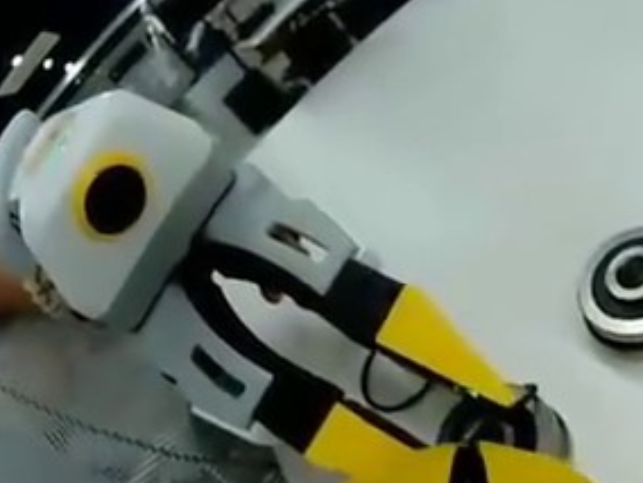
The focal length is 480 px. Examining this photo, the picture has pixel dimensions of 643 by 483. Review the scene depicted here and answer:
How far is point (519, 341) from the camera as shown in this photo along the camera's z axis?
16.5 centimetres

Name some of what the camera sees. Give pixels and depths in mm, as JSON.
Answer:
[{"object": "small metal wheel", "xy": [528, 425], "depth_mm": 121}]

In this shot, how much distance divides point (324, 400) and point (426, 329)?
1.46 inches

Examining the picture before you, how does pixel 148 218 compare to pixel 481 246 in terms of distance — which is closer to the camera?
pixel 148 218

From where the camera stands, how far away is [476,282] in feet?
0.659

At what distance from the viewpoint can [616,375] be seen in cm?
12.8

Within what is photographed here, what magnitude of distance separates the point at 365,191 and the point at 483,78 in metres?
0.119

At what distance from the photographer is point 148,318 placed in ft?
0.545

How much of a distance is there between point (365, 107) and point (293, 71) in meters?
3.783

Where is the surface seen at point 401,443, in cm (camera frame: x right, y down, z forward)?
(2.0, 5.8, 12.8)

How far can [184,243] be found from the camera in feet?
0.556

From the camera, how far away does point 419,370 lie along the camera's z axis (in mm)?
142

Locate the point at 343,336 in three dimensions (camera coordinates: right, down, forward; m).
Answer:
(0.010, 0.049, 0.246)

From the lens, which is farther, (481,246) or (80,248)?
(481,246)

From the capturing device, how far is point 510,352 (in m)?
0.166

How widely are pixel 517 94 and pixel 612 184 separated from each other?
0.395 feet

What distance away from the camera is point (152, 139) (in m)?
0.142

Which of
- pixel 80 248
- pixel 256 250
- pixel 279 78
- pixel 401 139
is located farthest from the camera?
pixel 279 78
